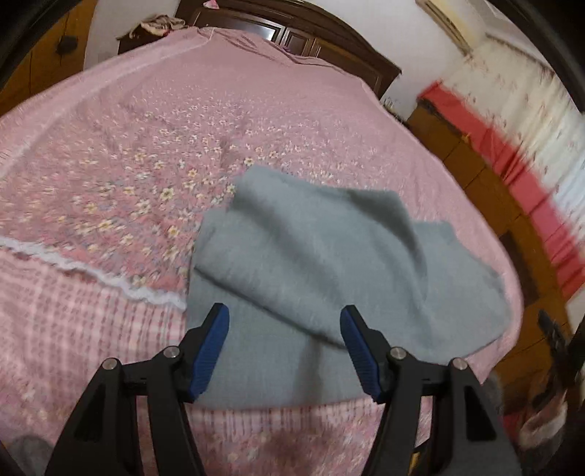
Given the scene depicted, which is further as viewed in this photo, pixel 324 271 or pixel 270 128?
pixel 270 128

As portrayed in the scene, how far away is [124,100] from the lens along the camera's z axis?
0.187 m

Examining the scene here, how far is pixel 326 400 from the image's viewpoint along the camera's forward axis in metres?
0.109

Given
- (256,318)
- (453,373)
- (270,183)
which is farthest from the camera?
(270,183)

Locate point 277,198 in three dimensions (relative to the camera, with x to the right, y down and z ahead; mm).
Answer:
(-3, -40, 170)

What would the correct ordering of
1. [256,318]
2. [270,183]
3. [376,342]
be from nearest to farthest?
[376,342] → [256,318] → [270,183]

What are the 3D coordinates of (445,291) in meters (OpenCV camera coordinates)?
(0.193, 0.049, 0.210)

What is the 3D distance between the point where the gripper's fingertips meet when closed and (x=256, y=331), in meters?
0.021

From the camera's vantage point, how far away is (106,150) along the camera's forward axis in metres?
0.135

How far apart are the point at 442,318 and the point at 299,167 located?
0.220m

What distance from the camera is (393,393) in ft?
0.174

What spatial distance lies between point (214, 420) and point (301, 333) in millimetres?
74

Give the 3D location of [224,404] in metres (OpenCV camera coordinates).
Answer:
(-0.029, 0.078, 0.091)

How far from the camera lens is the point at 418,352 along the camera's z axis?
14.9cm

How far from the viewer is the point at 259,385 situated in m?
0.106

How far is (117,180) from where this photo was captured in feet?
0.409

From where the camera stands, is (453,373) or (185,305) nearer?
(453,373)

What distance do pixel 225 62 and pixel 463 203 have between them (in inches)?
33.79

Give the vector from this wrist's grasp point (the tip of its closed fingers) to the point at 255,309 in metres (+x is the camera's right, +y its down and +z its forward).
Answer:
(-0.016, 0.002, 0.005)

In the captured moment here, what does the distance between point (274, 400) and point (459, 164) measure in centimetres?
209.1

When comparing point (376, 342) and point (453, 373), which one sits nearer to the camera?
point (453, 373)

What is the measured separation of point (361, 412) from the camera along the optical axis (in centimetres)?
11.2

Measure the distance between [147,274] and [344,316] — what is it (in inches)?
4.15

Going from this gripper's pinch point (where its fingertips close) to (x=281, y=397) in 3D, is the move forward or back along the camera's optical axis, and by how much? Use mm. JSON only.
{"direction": "back", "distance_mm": 24}

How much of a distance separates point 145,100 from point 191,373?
0.305m

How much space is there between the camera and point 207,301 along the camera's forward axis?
117mm

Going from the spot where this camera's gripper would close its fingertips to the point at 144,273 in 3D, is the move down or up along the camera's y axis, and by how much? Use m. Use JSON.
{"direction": "up", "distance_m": 0.022}
